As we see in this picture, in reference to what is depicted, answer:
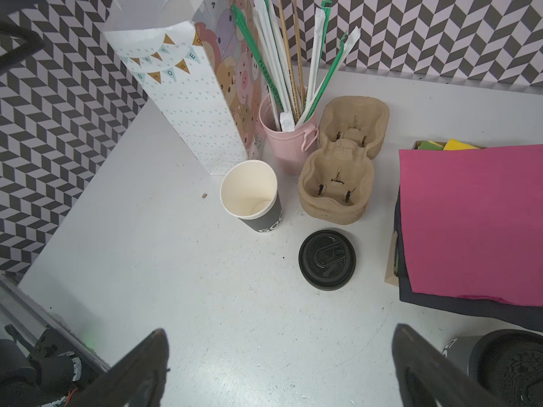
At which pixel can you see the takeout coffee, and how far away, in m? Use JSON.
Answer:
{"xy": [520, 366], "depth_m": 0.191}

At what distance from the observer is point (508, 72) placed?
1.429ft

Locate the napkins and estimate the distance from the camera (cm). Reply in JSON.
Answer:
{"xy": [481, 218], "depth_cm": 30.7}

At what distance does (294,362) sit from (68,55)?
30.62 inches

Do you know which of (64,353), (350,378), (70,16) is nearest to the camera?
(350,378)

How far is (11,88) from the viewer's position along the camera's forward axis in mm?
467

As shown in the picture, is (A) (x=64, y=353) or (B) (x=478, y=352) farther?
(A) (x=64, y=353)

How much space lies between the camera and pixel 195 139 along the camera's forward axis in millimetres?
373

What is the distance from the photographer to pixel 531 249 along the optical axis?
28.1 centimetres

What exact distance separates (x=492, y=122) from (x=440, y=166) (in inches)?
7.31

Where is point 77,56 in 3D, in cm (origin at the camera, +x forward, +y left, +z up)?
(56.2, 47.0, 33.3)

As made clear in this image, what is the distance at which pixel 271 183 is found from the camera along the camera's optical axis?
35.5 centimetres

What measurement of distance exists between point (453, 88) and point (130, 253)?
27.91 inches

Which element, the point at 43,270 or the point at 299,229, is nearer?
the point at 299,229

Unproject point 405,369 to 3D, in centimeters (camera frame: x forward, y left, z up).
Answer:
(7.5, -4.4, -5.2)

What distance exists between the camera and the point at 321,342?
0.327 metres

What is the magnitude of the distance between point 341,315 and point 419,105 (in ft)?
1.318

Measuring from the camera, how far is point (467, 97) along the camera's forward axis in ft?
1.456

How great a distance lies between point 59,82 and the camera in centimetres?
53.8
